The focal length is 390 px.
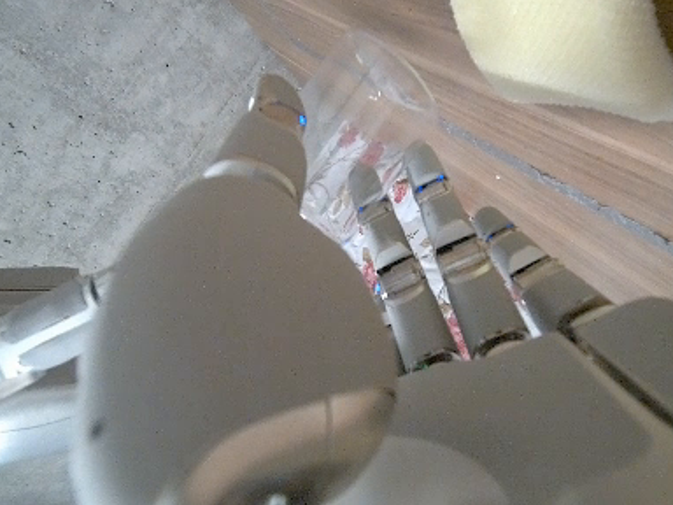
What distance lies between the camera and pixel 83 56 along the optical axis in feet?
2.128

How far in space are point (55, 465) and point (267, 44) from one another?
1.119 metres

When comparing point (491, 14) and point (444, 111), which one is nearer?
point (491, 14)

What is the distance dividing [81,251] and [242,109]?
0.416 meters

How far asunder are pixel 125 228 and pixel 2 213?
0.189 metres

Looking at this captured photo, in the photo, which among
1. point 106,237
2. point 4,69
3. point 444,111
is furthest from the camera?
point 106,237

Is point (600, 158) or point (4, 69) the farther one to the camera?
point (4, 69)

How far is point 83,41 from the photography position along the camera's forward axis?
639 mm

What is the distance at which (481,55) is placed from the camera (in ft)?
0.541

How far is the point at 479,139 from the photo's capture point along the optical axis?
320 mm

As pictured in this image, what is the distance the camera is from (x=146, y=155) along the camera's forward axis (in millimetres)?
769

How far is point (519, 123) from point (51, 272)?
0.281 m

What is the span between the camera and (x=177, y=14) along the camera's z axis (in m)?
0.686

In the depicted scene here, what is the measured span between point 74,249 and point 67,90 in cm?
28.2

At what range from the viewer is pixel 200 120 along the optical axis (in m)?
0.791

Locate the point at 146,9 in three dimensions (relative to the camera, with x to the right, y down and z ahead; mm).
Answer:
(-307, -361, 662)

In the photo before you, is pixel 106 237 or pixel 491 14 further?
pixel 106 237

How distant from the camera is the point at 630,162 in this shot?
0.193 m

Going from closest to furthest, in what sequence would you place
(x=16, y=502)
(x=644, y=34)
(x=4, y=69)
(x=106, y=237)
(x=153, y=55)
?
(x=644, y=34) → (x=4, y=69) → (x=153, y=55) → (x=106, y=237) → (x=16, y=502)

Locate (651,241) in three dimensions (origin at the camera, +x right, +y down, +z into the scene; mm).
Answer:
(197, -6, 237)

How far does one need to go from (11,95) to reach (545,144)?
75.3 cm

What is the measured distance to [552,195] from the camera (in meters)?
0.297

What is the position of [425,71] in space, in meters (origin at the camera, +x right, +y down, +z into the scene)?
(0.067, -0.124, 0.295)
